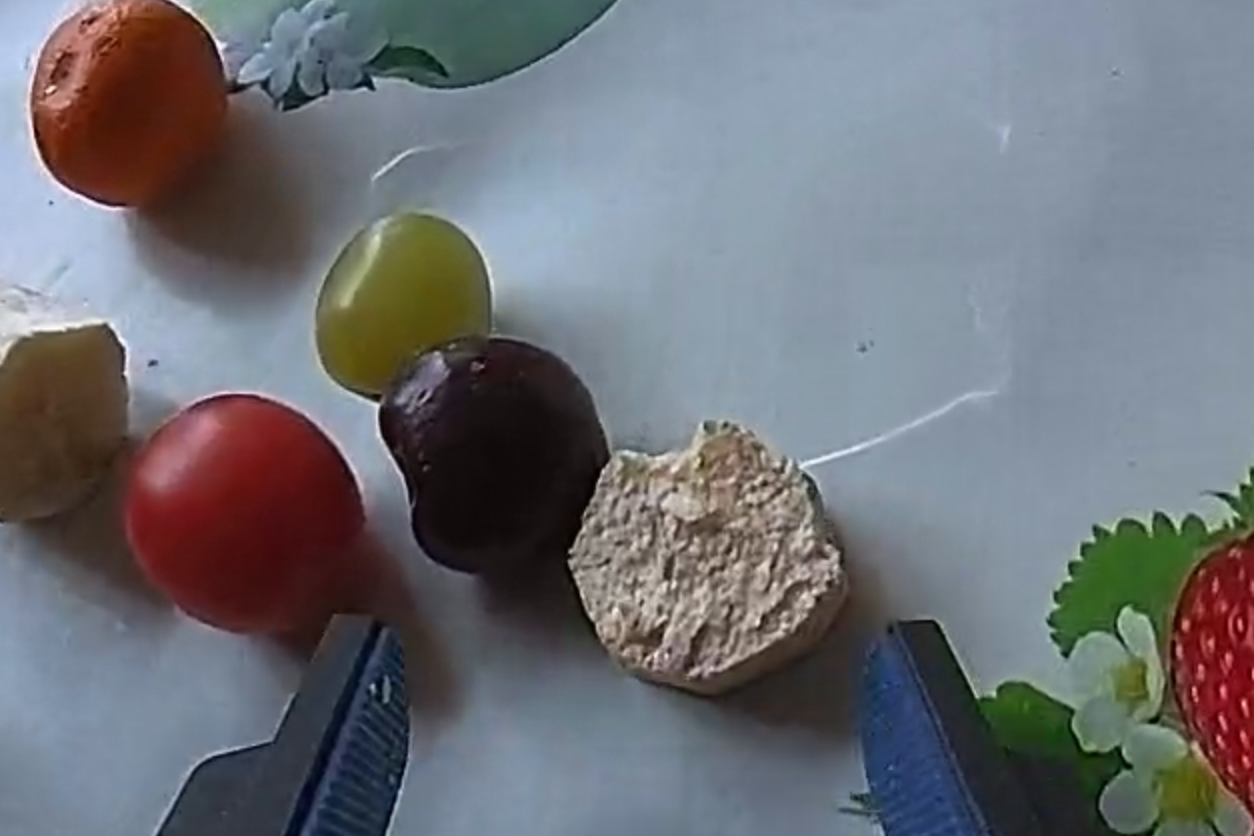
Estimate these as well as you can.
In three-dimensional space, how far apart are the dark fruit at 491,421 and the crumbly slice at 713,575 (centimetres)?
3.1 cm
How far should the jaws open to grab the crumbly slice at 713,575 (centimetres)?
2.8 cm
What would you say the width of the dark fruit at 491,421 is (centimetres)?
2.4 cm
Checking: how far is the dark fruit at 491,421 from my camera right now (centimetres)?
13.9 cm
